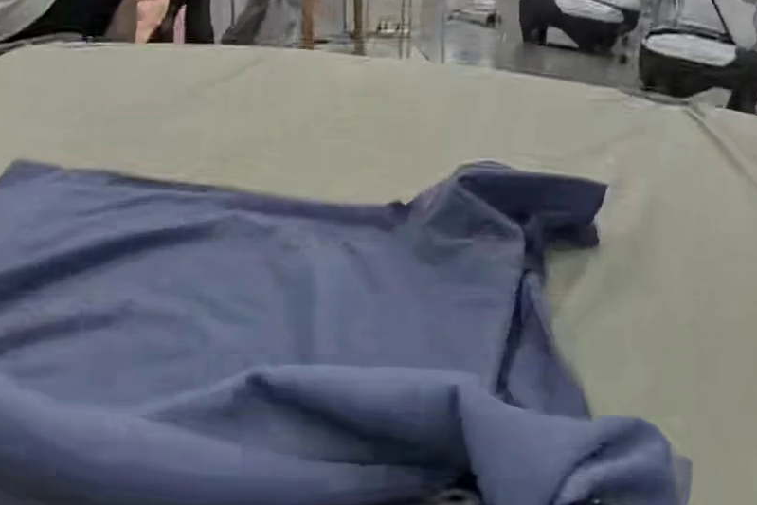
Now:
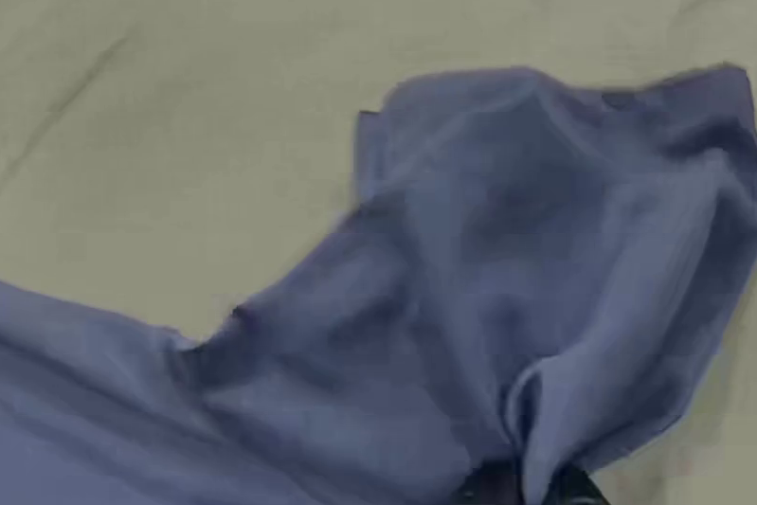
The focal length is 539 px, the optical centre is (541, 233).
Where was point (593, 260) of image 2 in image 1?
[484, 358]
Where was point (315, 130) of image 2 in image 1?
[349, 295]
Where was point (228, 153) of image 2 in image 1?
[300, 300]
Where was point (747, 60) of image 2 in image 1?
[594, 272]
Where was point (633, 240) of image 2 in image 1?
[502, 350]
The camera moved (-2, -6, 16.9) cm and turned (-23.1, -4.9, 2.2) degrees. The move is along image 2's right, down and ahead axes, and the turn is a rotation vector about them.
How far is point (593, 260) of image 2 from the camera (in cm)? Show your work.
Same point in image 1: (484, 358)
Lens distortion: small
Without the rotation = (484, 358) rotated by (23.1, 4.9, -2.2) degrees = (532, 139)
Shift in y = 139 - 260 = -121 px
Pixels from centre = 139 - 233 = -94 px
Depth = (focal length × move down - pixels from centre × move ahead) / shift = (539 × (-6) - (-94) × 16.9) / (-121) = (-3234 - (-1588.6)) / (-121) = -1645.4 / (-121) = 13.6 cm
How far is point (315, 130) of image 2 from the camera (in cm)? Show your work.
Same point in image 1: (349, 295)
Lens distortion: too large to triangulate
Estimated depth ≈ 18.6 cm
